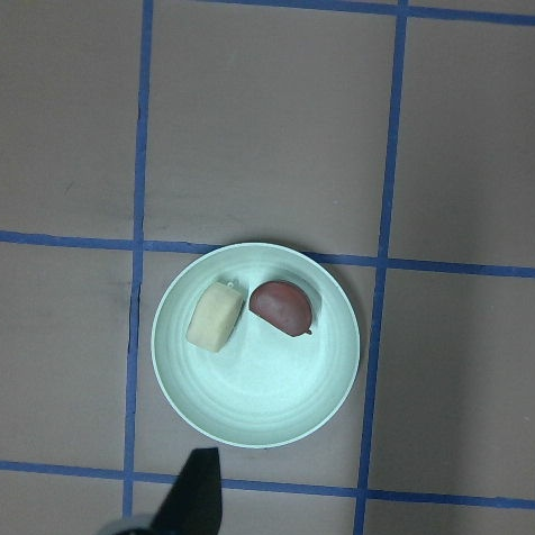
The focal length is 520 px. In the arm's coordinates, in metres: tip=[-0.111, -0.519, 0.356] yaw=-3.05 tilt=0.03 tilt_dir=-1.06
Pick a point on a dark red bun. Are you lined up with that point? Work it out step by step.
Dark red bun: at (282, 309)
Going straight down, the gripper lands at: (353, 304)
Offset right in the picture ≈ -0.066 m
Offset up in the picture ≈ -0.003 m
Picture right, in the arm's axes = (cos(yaw), sin(yaw)) = (cos(-3.05), sin(-3.05)) = (-0.996, -0.091)
Picture up, in the arm's axes = (-sin(yaw), cos(yaw)) = (0.091, -0.996)
Move = offset right × picture right + offset up × picture up = -0.066 × (-0.996, -0.091) + (-0.003) × (0.091, -0.996) = (0.065, 0.009) m
Target = tip + move = (-0.111, -0.519) + (0.065, 0.009) = (-0.046, -0.510) m
Distance to move = √(0.065² + 0.009²) = 0.066 m
Lined up (within 0.02 m)? 0.066 ≥ 0.02, so no
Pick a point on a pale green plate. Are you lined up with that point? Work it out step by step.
Pale green plate: at (255, 417)
Going straight down, the gripper lands at: (353, 304)
Offset right in the picture ≈ -0.099 m
Offset up in the picture ≈ -0.118 m
Picture right, in the arm's axes = (cos(yaw), sin(yaw)) = (cos(-3.05), sin(-3.05)) = (-0.996, -0.091)
Picture up, in the arm's axes = (-sin(yaw), cos(yaw)) = (0.091, -0.996)
Move = offset right × picture right + offset up × picture up = -0.099 × (-0.996, -0.091) + (-0.118) × (0.091, -0.996) = (0.088, 0.127) m
Target = tip + move = (-0.111, -0.519) + (0.088, 0.127) = (-0.023, -0.392) m
Distance to move = √(0.088² + 0.127²) = 0.155 m
Lined up (within 0.02 m)? 0.155 ≥ 0.02, so no
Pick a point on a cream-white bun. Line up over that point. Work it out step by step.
Cream-white bun: at (215, 316)
Going straight down, the gripper lands at: (353, 304)
Offset right in the picture ≈ -0.128 m
Offset up in the picture ≈ -0.008 m
Picture right, in the arm's axes = (cos(yaw), sin(yaw)) = (cos(-3.05), sin(-3.05)) = (-0.996, -0.091)
Picture up, in the arm's axes = (-sin(yaw), cos(yaw)) = (0.091, -0.996)
Move = offset right × picture right + offset up × picture up = -0.128 × (-0.996, -0.091) + (-0.008) × (0.091, -0.996) = (0.127, 0.020) m
Target = tip + move = (-0.111, -0.519) + (0.127, 0.020) = (0.016, -0.499) m
Distance to move = √(0.127² + 0.020²) = 0.129 m
Already lined up (within 0.02 m)? 0.129 ≥ 0.02, so no
